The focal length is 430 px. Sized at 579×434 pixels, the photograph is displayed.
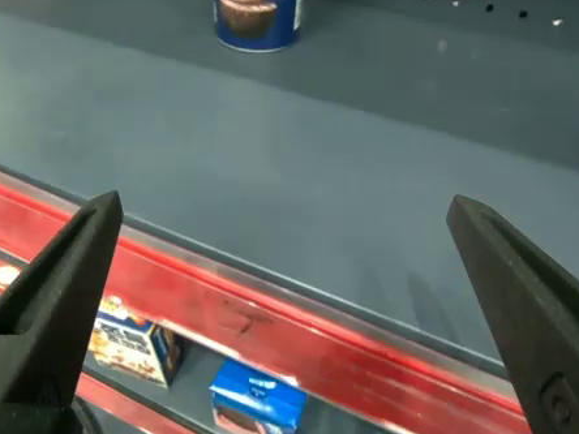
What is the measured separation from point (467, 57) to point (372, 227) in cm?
17.1

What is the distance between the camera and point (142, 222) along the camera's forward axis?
0.654ft

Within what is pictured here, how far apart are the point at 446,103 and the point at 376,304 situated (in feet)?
0.493

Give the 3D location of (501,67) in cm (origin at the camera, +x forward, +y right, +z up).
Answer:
(29.7, 14.1, 10.1)

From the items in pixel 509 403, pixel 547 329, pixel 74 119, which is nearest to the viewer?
pixel 547 329

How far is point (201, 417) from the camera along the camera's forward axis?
1.668 ft

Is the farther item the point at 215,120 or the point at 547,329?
the point at 215,120

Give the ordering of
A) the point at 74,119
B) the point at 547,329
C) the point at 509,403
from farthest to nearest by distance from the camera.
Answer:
the point at 74,119 > the point at 509,403 > the point at 547,329

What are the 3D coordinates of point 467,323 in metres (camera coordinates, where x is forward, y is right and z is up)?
(0.177, 0.071, -0.043)

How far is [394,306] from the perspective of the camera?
17.9 cm

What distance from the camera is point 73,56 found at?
0.922 feet

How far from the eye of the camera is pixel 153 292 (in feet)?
0.678

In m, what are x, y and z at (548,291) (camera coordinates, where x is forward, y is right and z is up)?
(0.090, 0.052, -0.015)

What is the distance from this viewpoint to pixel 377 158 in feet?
0.764

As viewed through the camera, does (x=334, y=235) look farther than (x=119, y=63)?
No

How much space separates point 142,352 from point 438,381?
35.7 centimetres

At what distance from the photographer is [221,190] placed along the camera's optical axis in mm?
213

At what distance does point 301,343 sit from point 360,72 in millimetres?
182

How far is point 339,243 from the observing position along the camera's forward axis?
0.646 feet

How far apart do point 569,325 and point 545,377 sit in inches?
0.46

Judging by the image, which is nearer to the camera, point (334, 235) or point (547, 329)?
point (547, 329)

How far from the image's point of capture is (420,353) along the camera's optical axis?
16.8 cm
